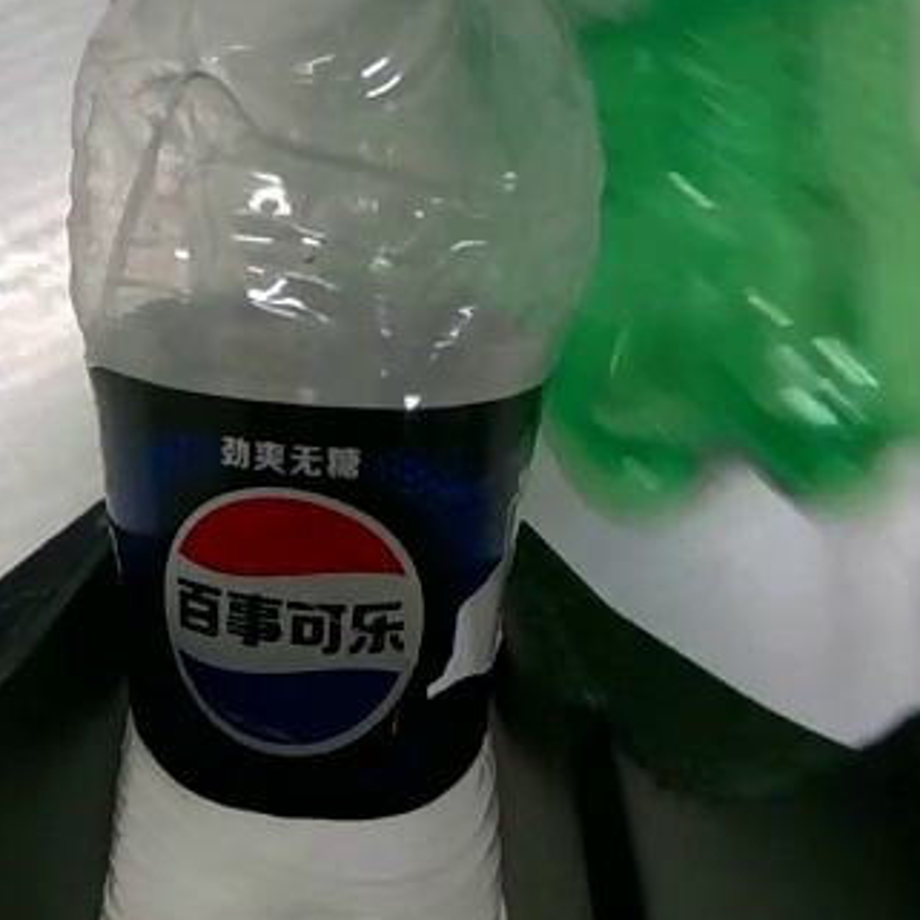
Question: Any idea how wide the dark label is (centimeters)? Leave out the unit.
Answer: 3.8

